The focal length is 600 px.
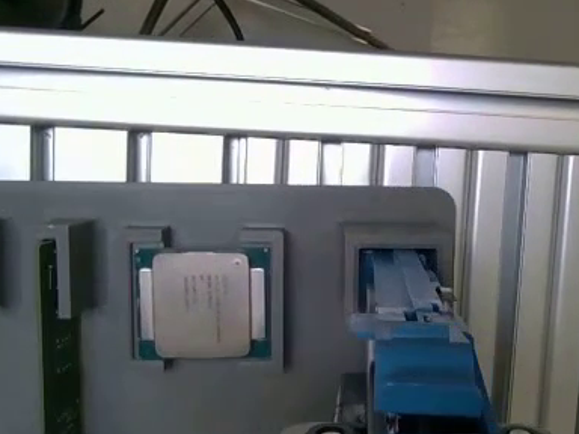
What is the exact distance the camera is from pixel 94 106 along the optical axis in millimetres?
257

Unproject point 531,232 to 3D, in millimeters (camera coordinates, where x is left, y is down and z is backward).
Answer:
(-108, 7, -256)

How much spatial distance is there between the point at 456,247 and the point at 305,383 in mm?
87

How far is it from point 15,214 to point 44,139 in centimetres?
3.4

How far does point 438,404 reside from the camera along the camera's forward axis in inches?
4.37

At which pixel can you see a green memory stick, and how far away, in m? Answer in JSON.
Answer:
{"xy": [55, 372], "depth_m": 0.241}

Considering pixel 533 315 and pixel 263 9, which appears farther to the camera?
pixel 263 9

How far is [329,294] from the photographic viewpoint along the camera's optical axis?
0.245m

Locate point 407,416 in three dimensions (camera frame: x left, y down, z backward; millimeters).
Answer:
(-23, 38, -112)

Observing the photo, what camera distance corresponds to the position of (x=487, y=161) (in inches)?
10.06

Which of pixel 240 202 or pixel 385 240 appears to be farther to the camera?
pixel 240 202

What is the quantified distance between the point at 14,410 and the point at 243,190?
0.130 m

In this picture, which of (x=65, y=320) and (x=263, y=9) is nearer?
(x=65, y=320)

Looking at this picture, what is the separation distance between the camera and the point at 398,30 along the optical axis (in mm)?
1039

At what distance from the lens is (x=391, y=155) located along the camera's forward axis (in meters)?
0.256

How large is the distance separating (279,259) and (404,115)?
8.2 centimetres

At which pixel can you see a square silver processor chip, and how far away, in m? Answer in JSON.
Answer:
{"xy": [201, 302], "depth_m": 0.241}

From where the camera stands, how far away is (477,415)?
109 mm

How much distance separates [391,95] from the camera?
0.254m
